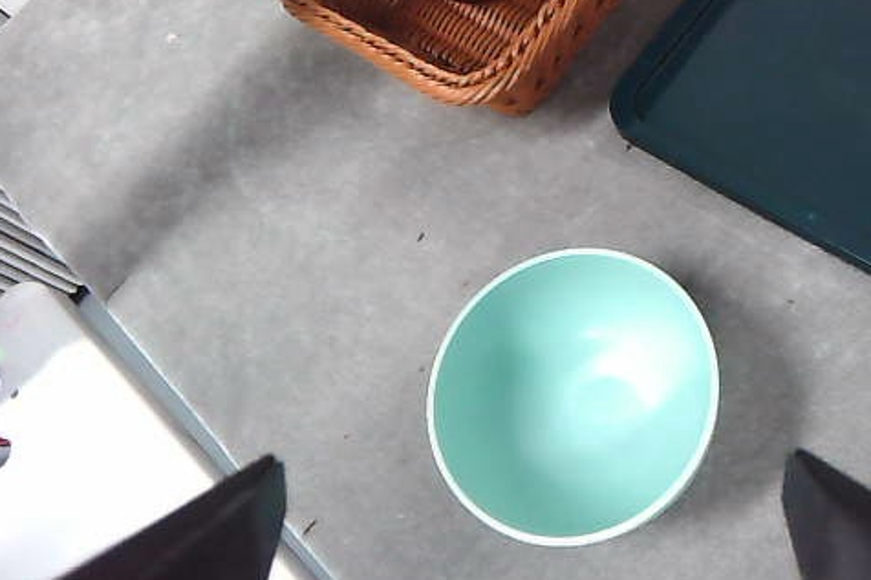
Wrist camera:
Input: In this wrist-cam shot, is the green bowl at pixel 575,396 on the left or the right side of the fingers? Reply in plain English.
Output: Relative to the end effector, the green bowl at pixel 575,396 falls on the right.
Input: What forward distance along the gripper's pointing direction separates the fingertips from the green bowl at pixel 575,396? Reply in plain English.
Output: Along where the gripper points, the separation between its tips and the green bowl at pixel 575,396 is 228 mm.
